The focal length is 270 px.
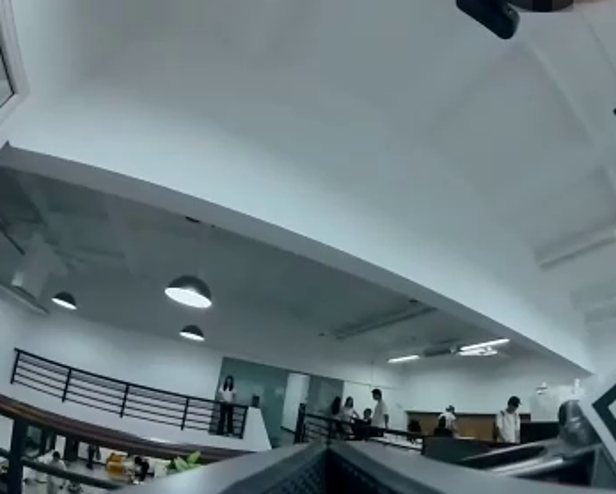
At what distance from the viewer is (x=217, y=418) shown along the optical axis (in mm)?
5463

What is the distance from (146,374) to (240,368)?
2.226 meters

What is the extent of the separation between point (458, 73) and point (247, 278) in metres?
4.558

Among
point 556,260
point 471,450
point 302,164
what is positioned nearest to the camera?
point 471,450

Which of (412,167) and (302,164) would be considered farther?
(412,167)

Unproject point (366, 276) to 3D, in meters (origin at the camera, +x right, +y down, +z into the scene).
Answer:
(0.393, 0.190, 1.764)

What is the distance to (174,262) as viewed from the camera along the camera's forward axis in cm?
496.1

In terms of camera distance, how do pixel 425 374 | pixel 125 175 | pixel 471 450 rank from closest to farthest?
pixel 471 450, pixel 125 175, pixel 425 374

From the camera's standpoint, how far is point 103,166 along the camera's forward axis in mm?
1235

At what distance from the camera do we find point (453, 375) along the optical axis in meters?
5.562

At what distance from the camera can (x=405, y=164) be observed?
7.989ft

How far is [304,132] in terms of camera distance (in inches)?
79.15

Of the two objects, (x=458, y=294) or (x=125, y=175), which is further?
(x=458, y=294)

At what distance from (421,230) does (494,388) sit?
17.271 ft

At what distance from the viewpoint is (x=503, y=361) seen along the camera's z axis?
483.7 cm

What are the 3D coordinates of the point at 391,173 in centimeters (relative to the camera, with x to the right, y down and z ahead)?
(70.4, -65.0, 226.7)

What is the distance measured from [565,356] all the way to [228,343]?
21.125 ft

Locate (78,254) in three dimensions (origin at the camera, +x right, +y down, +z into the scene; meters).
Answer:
(-4.860, -0.056, 4.818)

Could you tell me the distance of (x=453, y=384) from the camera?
5431 millimetres

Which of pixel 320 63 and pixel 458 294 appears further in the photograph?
pixel 320 63

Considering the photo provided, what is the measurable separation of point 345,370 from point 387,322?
2132 millimetres

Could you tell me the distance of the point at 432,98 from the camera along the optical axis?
2.244 metres

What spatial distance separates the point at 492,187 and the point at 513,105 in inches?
39.52
